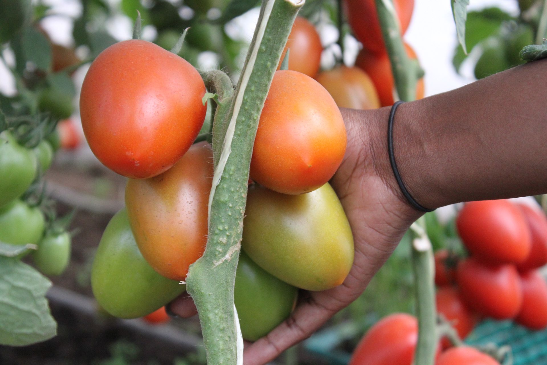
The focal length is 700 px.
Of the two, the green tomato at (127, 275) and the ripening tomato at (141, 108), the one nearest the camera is the ripening tomato.
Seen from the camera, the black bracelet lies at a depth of 41 cm.
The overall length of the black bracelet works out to 6 cm.
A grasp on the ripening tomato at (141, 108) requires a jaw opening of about 6 cm.
